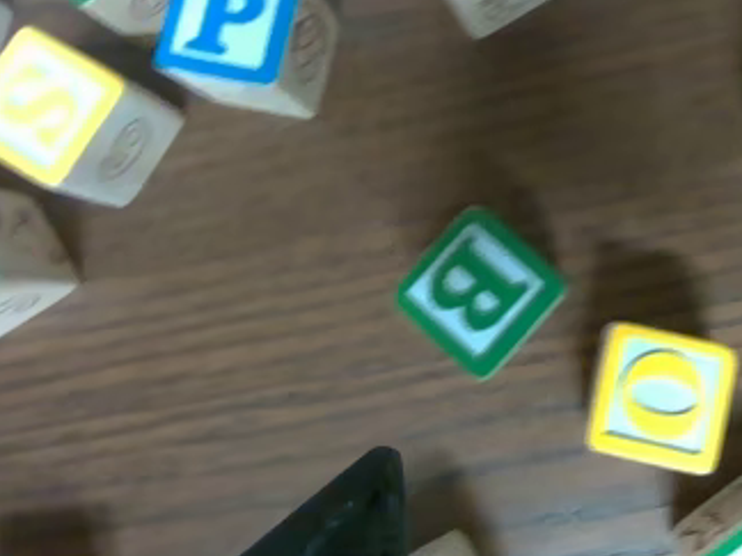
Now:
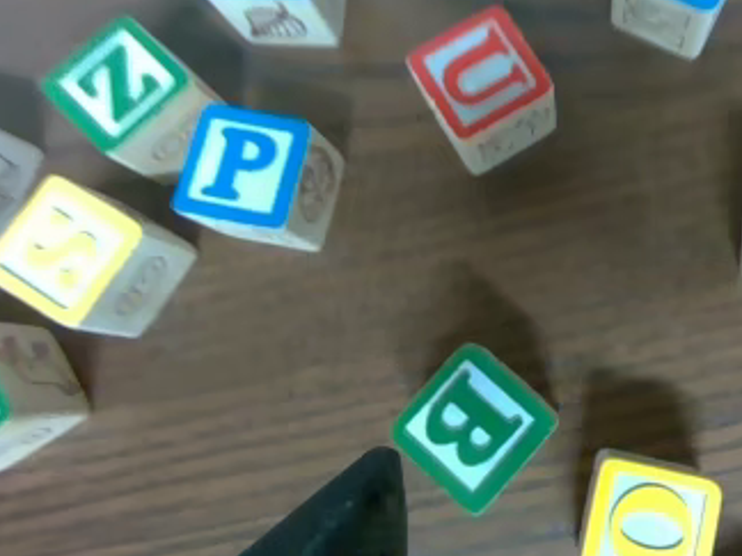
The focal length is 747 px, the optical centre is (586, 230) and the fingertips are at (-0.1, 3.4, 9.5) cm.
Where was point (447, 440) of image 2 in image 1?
[452, 305]
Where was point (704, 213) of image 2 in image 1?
[717, 83]
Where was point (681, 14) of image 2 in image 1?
out of view
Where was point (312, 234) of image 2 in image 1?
[306, 96]
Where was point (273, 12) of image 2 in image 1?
out of view
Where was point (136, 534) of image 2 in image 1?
[136, 404]
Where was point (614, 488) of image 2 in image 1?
[624, 354]
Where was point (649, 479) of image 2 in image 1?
[660, 344]
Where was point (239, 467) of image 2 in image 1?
[239, 339]
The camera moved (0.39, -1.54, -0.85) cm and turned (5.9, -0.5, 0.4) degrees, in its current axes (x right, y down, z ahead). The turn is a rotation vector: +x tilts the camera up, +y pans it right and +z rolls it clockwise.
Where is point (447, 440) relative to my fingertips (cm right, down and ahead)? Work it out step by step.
Same point in image 1: (452, 305)
Lens distortion: small
Corrected for the turn = (452, 305) rotated by (-5.9, 0.5, -0.4) degrees = (457, 385)
Shift in y = 385 - 440 = -55 px
Pixels from centre = 385 - 230 = 155 px
Depth = (focal length * move down - pixels from centre * move ahead) / shift = (747 * (-1.54) - 155 * (-0.85)) / (-55) = (-1150.38 - (-131.75)) / (-55) = -1018.63 / (-55) = 18.5 cm
Right of the camera = (x - centre x) * depth / focal length = (447 - 586) * 18.5 / 747 = -3.4 cm
Down from the camera = (y - centre y) * depth / focal length = (440 - 230) * 18.5 / 747 = 5.2 cm
From the fingertips = (right, down, depth) - fingertips = (-3.4, 5.2, 18.5) - (-0.1, 3.4, 9.5) = (-3.3, 1.8, 9.0) cm
Is that point where the fingertips would close? no
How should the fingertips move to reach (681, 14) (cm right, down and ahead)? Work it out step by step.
Same point in image 1: out of view, so can't triangulate
Depth: about 20.9 cm
Right of the camera = (x - centre x) * depth / focal length = (681 - 586) * 20.9 / 747 = 2.7 cm
Down from the camera = (y - centre y) * depth / focal length = (14 - 230) * 20.9 / 747 = -6.0 cm
From the fingertips = (right, down, depth) - fingertips = (2.7, -6.0, 20.9) - (-0.1, 3.4, 9.5) = (2.8, -9.4, 11.4) cm
Is that point where the fingertips would close? no
